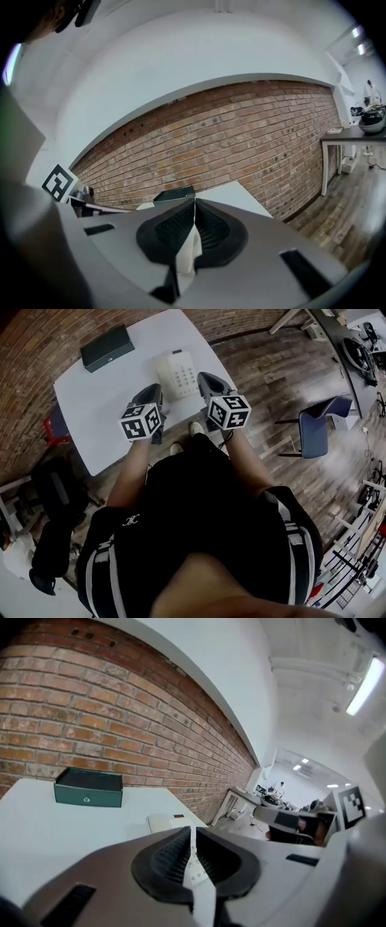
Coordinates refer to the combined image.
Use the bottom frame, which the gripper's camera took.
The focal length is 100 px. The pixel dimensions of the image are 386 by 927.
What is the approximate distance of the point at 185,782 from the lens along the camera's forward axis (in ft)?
2.631

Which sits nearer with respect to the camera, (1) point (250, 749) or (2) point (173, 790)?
(2) point (173, 790)

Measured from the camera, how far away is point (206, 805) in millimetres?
1269

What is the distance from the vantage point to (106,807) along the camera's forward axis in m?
0.299

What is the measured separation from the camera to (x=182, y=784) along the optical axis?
2.618ft

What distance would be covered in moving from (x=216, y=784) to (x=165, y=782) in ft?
2.317

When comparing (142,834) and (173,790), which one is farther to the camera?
(173,790)

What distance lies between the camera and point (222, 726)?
86.0cm

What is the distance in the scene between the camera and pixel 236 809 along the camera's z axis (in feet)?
8.384

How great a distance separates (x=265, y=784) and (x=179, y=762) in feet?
23.605

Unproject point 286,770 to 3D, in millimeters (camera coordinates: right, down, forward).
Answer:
(5908, -187, 5059)

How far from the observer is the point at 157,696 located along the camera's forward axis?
43.0 centimetres

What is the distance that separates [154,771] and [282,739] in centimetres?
316.0

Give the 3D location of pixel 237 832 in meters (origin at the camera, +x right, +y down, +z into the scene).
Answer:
(0.933, 1.242, 1.806)

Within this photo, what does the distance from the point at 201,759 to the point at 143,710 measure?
55.4 cm

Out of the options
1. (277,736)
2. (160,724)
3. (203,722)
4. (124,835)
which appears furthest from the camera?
(277,736)

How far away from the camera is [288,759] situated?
15.466ft
